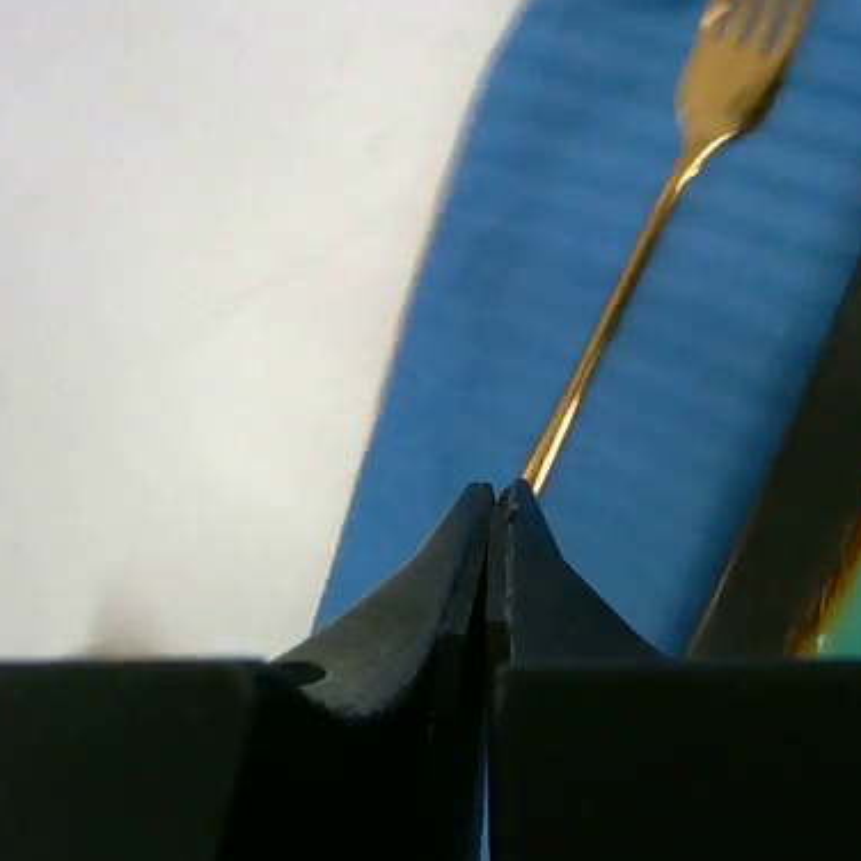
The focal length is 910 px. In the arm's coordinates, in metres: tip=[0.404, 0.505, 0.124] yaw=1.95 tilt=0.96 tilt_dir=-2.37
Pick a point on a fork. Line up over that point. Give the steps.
Fork: at (731, 74)
Spot straight below the gripper: (676, 456)
Offset right in the image ≈ 0.018 m
Offset up in the image ≈ 0.088 m
Image right, in the arm's axes = (cos(yaw), sin(yaw)) = (cos(1.95), sin(1.95)) = (-0.370, 0.929)
Image up, in the arm's axes = (-sin(yaw), cos(yaw)) = (-0.929, -0.370)
Move = offset right × image right + offset up × image up = 0.018 × (-0.370, 0.929) + 0.088 × (-0.929, -0.370) = (-0.088, -0.016) m
Goal = tip + move = (0.404, 0.505) + (-0.088, -0.016) = (0.316, 0.489) m
Distance to move = √((-0.088)² + (-0.016)²) = 0.089 m
Lined up before moving (within 0.02 m)? 0.089 ≥ 0.02, so no
